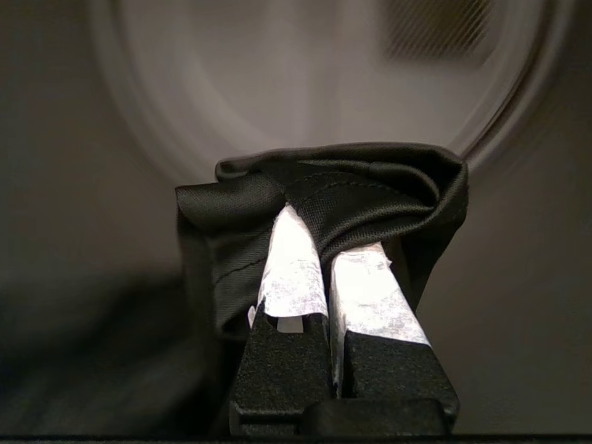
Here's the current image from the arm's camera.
1. Find the distance between the dryer drum @ (284, 79) and the camera. Measure in meters.
Around 0.661 m.
2. What's the distance between the dryer drum @ (284, 79) and the surface at (211, 65) in meters?
Around 0.122 m.
3. How far is the surface at (486, 28) from where the picture was taken in meters?
Around 0.566 m.
4. What's the z-distance of the surface at (515, 161) from the camera in meters?
Around 0.611 m.
5. What's the distance to the surface at (522, 137) from the camera position in meters?
Around 0.599 m.
